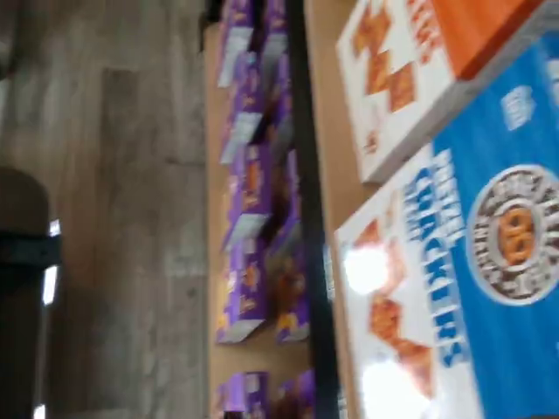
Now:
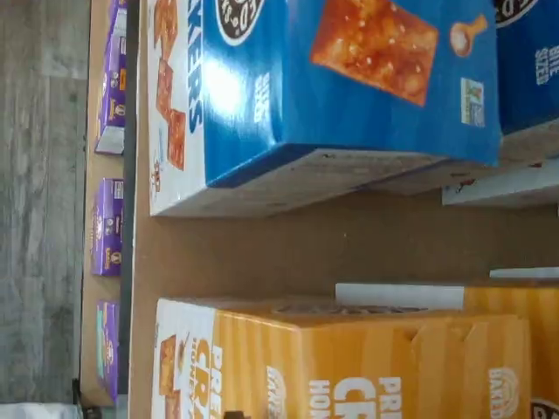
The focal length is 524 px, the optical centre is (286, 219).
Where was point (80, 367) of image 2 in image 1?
out of view
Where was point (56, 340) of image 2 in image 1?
out of view
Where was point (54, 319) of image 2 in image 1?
out of view
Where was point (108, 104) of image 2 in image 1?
[238, 302]
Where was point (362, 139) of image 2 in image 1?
out of view
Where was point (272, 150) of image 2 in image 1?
out of view
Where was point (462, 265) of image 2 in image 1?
out of view
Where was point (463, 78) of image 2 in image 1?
out of view
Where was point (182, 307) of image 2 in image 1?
out of view
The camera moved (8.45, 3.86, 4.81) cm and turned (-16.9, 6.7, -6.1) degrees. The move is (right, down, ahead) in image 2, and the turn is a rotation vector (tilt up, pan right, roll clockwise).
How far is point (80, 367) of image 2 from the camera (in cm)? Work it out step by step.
In image 1: out of view, so can't triangulate
Depth by eye ≈ 91.9 cm
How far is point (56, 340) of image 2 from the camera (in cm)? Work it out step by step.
In image 1: out of view, so can't triangulate
Depth by eye ≈ 95.2 cm
